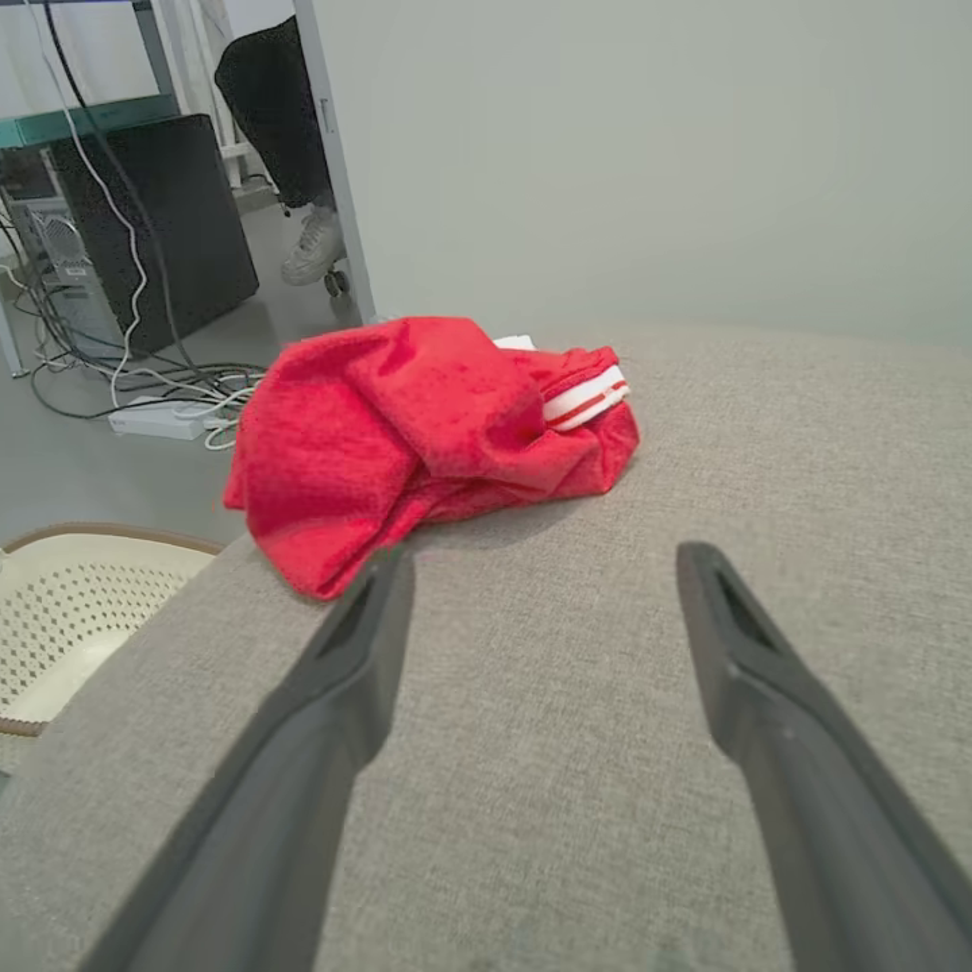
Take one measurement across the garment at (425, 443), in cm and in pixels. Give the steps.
Actual size ≈ 8.7 cm
Edges: (379, 325), (455, 520)
Size in the image = √((455 − 379)² + (520 − 325)²) = 209 px
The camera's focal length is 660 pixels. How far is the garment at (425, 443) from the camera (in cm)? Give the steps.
Distance from the camera = focal length × actual size / size in the image = 660 × 8.7 / 209 = 27.5 cm
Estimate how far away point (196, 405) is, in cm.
123.6
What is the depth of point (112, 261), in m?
1.345
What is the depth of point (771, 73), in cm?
60.6
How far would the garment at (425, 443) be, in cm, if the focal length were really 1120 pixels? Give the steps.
Distance from the camera = focal length × actual size / size in the image = 1120 × 8.7 / 209 = 46.6 cm
